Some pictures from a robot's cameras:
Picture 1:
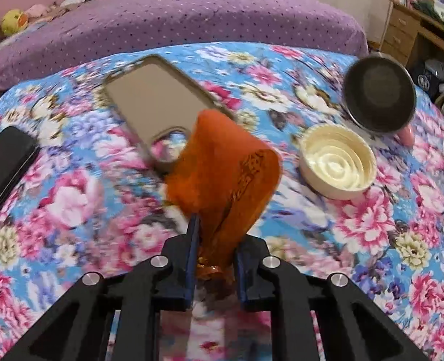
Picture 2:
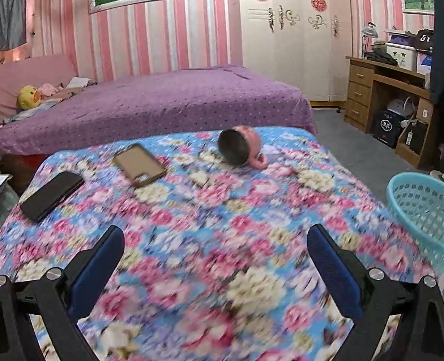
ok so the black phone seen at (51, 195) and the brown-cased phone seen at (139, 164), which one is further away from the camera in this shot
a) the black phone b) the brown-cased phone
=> b
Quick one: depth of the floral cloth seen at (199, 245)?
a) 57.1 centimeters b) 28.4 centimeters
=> b
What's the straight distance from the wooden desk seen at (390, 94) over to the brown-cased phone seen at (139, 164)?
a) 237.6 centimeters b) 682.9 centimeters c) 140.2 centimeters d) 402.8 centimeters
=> a
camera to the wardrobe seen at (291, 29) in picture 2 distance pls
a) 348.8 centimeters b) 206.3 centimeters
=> b
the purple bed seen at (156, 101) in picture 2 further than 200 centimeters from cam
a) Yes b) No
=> b
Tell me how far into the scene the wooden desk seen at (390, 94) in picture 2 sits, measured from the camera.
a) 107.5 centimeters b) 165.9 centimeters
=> b
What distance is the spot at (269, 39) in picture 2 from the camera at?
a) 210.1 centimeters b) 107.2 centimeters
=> a
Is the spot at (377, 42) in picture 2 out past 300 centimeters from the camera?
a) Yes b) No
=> b
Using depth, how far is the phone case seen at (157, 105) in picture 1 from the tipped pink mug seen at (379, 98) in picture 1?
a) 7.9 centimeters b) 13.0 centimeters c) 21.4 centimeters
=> c
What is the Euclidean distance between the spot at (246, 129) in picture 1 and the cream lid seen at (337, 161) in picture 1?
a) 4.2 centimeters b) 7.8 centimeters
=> b
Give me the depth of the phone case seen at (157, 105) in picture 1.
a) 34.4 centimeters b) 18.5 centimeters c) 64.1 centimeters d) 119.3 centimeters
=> b
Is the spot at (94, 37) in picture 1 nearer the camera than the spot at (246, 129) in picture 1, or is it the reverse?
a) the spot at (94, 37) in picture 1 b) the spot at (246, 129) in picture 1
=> b
